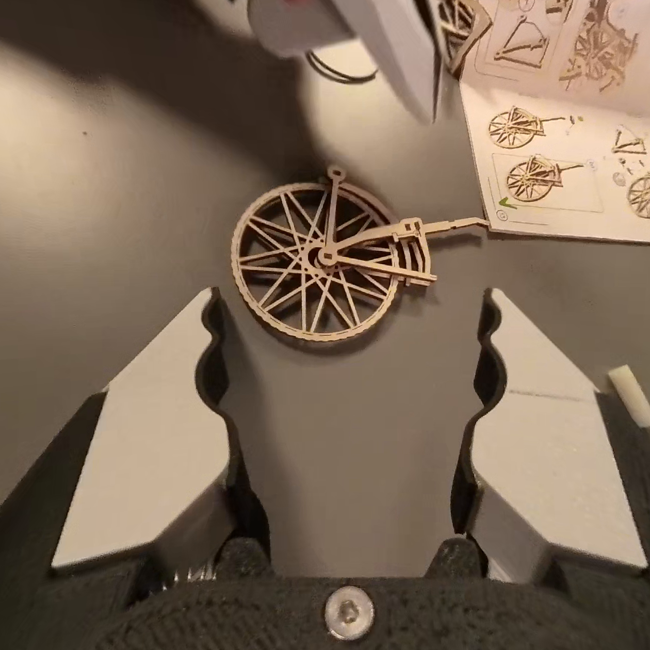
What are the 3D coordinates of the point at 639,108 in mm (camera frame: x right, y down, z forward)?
(194, -133, 241)

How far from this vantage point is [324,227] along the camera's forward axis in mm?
173

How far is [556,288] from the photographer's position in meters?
0.193

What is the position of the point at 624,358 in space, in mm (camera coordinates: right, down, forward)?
(146, 16, 192)

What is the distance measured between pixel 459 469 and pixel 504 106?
19.0 centimetres

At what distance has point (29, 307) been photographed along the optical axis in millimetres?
141

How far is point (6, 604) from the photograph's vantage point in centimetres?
5.8

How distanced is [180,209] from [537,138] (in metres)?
0.188

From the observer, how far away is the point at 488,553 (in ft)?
0.229

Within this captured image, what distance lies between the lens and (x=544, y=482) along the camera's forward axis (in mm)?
67

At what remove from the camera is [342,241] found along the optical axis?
0.534 feet

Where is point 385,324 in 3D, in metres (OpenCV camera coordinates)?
(0.026, 0.000, 0.168)

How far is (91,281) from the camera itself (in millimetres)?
148

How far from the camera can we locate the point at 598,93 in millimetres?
232
